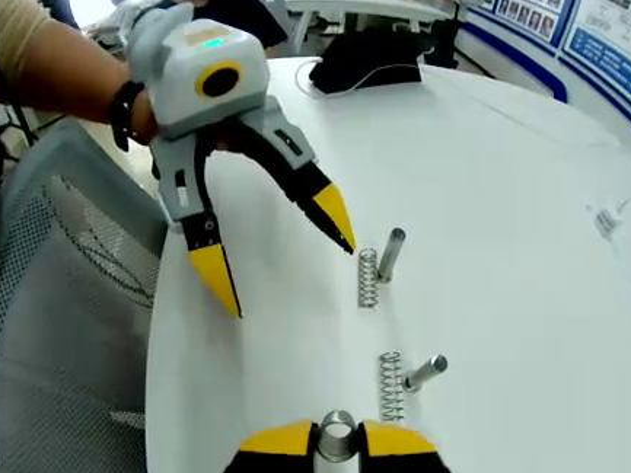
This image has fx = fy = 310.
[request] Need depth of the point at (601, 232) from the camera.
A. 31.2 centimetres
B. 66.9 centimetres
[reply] A. 31.2 centimetres
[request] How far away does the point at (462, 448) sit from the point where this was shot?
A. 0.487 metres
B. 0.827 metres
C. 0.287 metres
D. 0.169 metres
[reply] D. 0.169 metres
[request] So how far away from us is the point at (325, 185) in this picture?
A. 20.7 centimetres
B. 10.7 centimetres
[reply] A. 20.7 centimetres
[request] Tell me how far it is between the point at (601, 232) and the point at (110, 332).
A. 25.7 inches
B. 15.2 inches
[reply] A. 25.7 inches
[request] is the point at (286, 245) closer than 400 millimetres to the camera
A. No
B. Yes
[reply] B. Yes
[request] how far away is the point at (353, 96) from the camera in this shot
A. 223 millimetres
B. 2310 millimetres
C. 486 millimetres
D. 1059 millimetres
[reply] C. 486 millimetres
